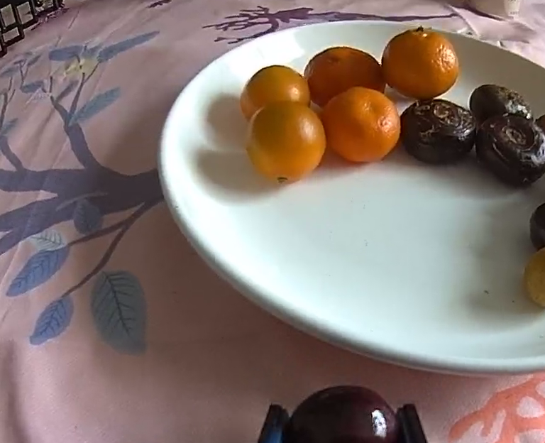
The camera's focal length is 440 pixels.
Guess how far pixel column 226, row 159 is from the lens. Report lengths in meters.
0.210 m
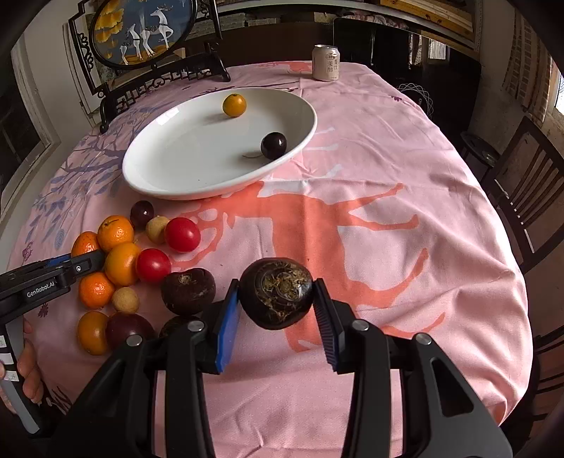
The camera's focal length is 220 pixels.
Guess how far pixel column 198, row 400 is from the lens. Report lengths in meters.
0.042 m
